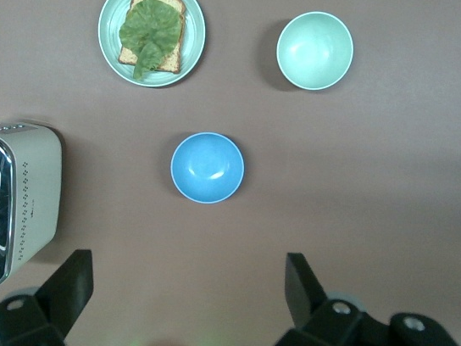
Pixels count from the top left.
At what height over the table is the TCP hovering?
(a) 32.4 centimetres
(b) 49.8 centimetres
(b) 49.8 centimetres
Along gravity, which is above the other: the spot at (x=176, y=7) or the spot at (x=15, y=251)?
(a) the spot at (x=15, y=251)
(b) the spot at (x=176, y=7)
(a) the spot at (x=15, y=251)
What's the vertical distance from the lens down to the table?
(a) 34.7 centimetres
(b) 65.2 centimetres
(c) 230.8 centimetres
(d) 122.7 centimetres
(b) 65.2 centimetres
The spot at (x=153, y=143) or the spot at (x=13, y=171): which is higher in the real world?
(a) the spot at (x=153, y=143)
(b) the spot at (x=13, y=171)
(b) the spot at (x=13, y=171)
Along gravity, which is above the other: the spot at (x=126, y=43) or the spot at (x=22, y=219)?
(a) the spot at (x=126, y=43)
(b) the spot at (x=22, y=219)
(b) the spot at (x=22, y=219)
